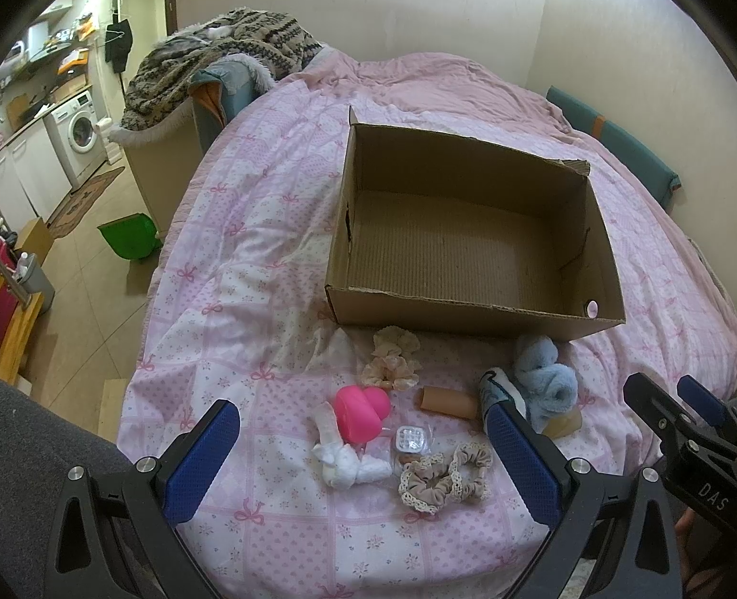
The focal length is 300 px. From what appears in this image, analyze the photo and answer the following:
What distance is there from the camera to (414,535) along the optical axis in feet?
0.512

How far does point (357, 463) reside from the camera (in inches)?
7.18

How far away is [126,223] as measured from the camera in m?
0.774

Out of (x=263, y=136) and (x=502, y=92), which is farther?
(x=502, y=92)

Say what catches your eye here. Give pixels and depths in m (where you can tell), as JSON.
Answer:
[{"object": "knitted blanket", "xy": [214, 52]}, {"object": "beige lace scrunchie", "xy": [444, 478]}, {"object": "empty cardboard box", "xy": [472, 305], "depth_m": 0.204}, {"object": "pink heart", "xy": [362, 413], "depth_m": 0.197}, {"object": "tan tube", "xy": [446, 401], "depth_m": 0.239}, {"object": "green bin", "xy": [130, 236], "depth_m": 0.826}]

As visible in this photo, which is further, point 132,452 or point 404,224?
point 404,224

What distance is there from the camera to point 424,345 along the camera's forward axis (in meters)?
0.277

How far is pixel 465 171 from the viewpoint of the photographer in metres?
0.305

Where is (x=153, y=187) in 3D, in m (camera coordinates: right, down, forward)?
(-0.669, -0.362, 0.696)

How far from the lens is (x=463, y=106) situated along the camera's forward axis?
94.4cm

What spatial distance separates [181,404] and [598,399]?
0.412 m

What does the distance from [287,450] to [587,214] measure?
1.290 feet

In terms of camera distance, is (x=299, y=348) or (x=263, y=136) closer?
(x=299, y=348)

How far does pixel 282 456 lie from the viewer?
0.197m

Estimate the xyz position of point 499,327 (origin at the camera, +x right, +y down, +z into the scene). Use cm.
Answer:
(11.8, 2.4, 24.7)

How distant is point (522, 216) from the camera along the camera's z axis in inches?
13.94

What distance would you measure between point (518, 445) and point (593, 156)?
1.183 metres

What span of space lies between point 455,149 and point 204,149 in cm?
50.2
